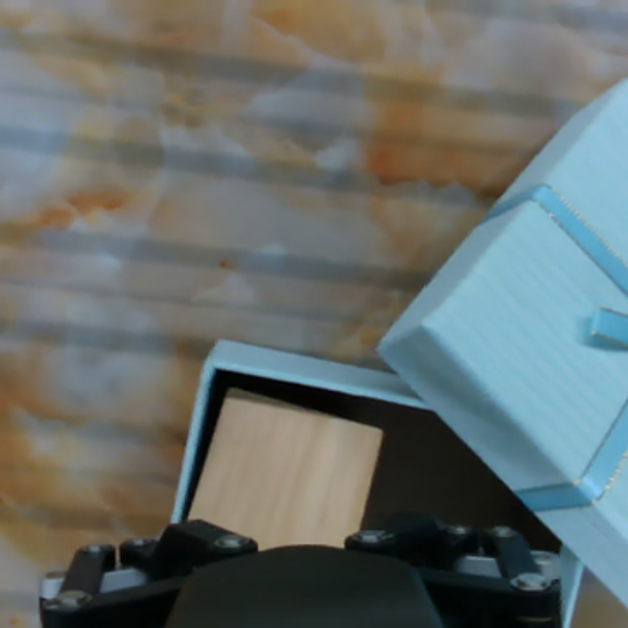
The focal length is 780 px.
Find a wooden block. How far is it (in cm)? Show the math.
Location: (286, 478)
Edges: (208, 458), (364, 500)
Apparent size = √((364 - 208)² + (500 - 458)²) = 162 px
Real size ≈ 5.8 cm
Depth = focal length · real size / apparent size = 780 · 5.8 / 162 = 27.9 cm
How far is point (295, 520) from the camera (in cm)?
27.7
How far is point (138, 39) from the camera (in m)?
0.33
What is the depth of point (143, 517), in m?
0.34
